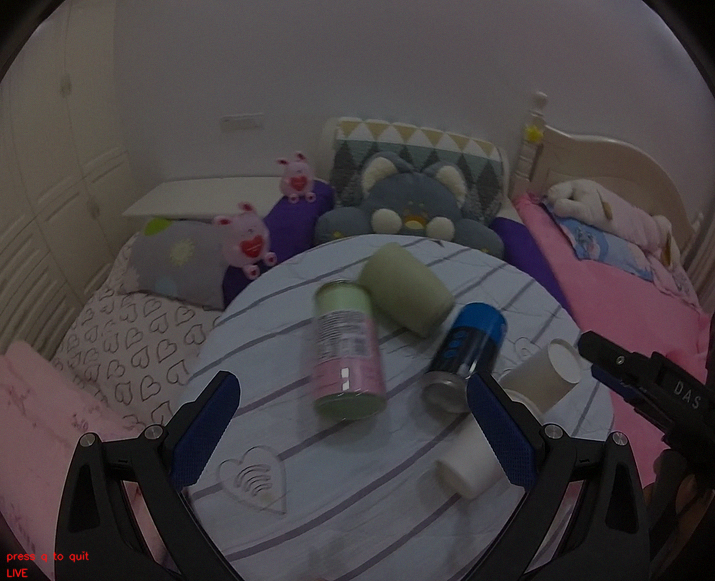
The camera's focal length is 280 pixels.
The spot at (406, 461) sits 20.9 cm from the camera.
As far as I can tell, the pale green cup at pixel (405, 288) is 28.9 cm from the camera.
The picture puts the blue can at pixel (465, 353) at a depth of 23.0 cm.
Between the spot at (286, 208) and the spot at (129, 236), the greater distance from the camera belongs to the spot at (129, 236).
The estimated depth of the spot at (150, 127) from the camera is 101.2 cm.
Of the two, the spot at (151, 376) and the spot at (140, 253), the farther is the spot at (140, 253).
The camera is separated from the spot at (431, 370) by 23.4 cm.
